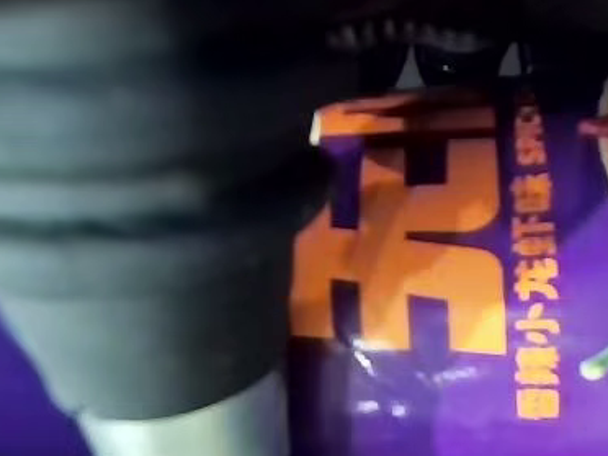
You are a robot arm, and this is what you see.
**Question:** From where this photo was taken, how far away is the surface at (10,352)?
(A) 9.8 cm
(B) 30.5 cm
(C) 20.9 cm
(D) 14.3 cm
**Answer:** A

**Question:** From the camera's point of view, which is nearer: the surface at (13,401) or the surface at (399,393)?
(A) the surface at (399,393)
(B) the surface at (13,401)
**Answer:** A

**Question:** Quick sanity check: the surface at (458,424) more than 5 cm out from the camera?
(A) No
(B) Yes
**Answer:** B

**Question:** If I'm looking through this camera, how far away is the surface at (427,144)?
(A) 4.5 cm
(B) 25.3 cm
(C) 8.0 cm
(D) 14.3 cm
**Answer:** C

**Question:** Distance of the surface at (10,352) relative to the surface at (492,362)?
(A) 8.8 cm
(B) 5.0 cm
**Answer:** A

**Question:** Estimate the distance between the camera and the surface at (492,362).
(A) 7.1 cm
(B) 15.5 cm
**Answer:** A

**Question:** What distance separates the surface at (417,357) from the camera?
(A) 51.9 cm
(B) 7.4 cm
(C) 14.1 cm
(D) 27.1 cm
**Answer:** B

